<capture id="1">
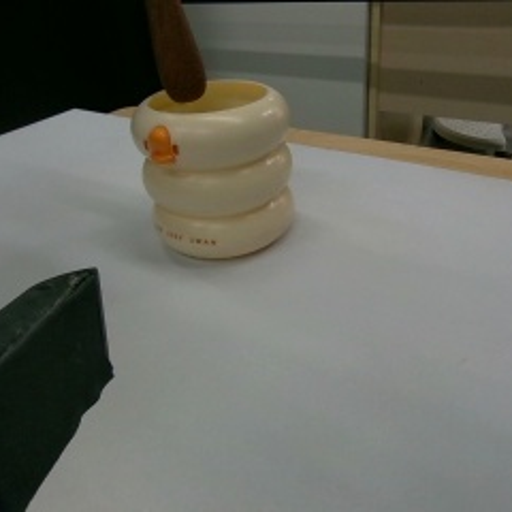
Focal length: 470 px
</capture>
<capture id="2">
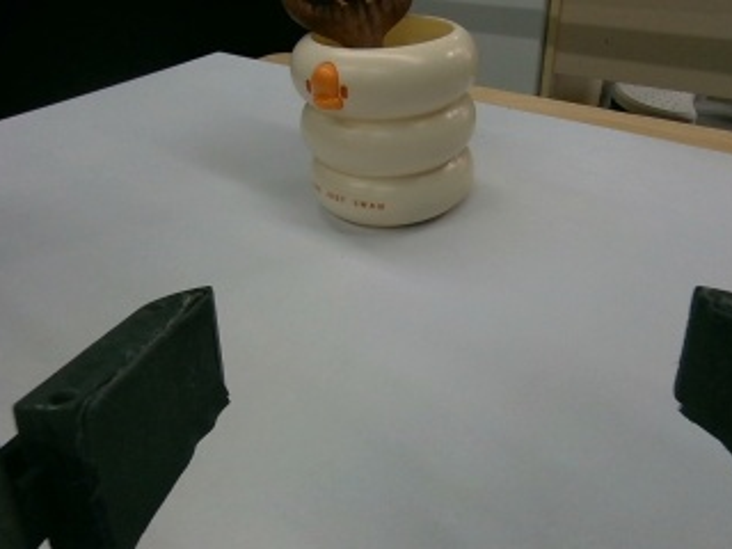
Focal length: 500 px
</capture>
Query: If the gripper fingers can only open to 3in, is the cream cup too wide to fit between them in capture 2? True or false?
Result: True
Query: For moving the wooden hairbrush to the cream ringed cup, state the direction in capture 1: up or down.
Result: Down
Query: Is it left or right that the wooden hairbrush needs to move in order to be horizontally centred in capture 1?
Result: Right
